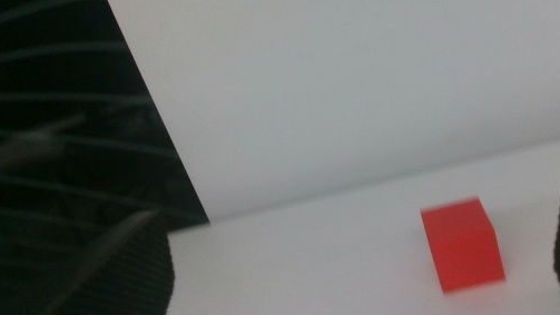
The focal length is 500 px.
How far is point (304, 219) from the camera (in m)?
0.561
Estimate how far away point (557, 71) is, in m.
0.580
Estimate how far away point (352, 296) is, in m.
0.421
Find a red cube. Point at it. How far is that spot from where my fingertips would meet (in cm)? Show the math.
Where the fingertips would meet: pixel (363, 238), depth ~ 11.9 cm
Red cube: pixel (464, 244), depth ~ 38.0 cm
Ahead = object depth - fingertip depth = 38.0 - 11.9 = 26.1 cm
Right of the fingertips ~ 8.5 cm
Down from the fingertips ~ 6.7 cm
Straight-line distance = sqrt(ahead**2 + right**2 + down**2) = sqrt(26.1**2 + 8.5**2 + 6.7**2) = 28.3 cm
